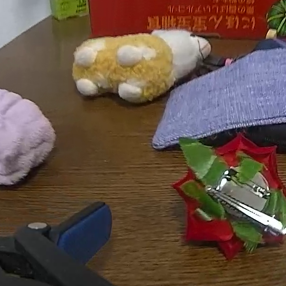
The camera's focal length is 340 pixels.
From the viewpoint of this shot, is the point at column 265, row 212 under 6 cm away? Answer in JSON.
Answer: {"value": false}
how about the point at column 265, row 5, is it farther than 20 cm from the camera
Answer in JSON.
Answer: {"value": true}
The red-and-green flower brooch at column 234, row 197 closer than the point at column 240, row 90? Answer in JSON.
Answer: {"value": true}
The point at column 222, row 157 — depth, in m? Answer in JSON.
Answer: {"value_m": 0.165}
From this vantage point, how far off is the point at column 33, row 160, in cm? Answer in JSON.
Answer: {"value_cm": 22.8}
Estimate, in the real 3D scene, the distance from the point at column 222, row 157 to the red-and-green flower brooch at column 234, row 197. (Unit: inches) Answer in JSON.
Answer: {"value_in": 0.8}
